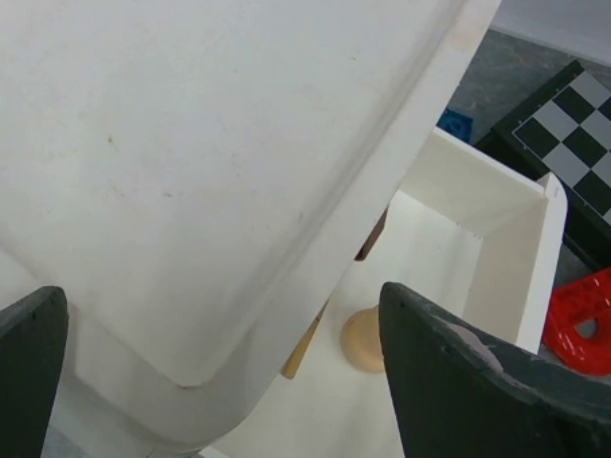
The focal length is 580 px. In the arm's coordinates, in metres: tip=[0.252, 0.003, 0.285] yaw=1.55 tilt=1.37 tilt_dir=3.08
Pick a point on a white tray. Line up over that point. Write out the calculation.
White tray: pixel (469, 241)
Spot straight below the gripper: (199, 341)
Gap right in the image ≈ 0.213 m
Gap up in the image ≈ 0.127 m
Image right, in the arm's axes = (cos(yaw), sin(yaw)) = (cos(1.55), sin(1.55)) = (0.021, 1.000)
Image up, in the arm's axes = (-sin(yaw), cos(yaw)) = (-1.000, 0.021)
Move = gap right · image right + gap up · image up = 0.213 · (0.021, 1.000) + 0.127 · (-1.000, 0.021) = (-0.123, 0.216) m
New position = tip + move = (0.252, 0.003) + (-0.123, 0.216) = (0.129, 0.219) m
Length of the move = √((-0.123)² + 0.216²) = 0.249 m
Lined up before moving (within 0.02 m)? 0.249 ≥ 0.02, so no
